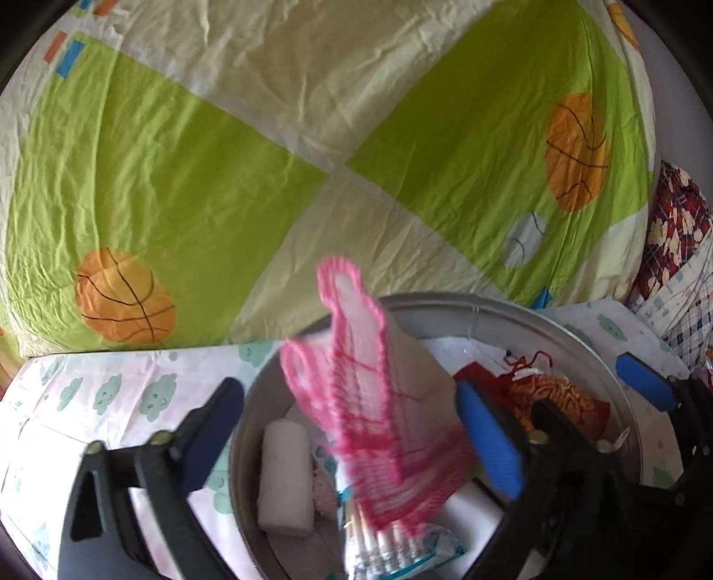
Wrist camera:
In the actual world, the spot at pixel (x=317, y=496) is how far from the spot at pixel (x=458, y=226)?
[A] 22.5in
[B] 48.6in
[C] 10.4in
[C] 10.4in
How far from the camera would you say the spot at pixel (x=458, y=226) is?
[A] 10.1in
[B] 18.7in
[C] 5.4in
[A] 10.1in
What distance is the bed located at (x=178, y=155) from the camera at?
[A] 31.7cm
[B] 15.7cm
[B] 15.7cm
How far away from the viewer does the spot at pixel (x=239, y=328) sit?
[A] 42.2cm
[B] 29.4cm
[B] 29.4cm
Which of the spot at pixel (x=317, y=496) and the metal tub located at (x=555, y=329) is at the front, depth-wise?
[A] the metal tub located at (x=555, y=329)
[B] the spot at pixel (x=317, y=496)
[B] the spot at pixel (x=317, y=496)
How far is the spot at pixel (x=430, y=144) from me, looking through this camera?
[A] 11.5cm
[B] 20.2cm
[B] 20.2cm
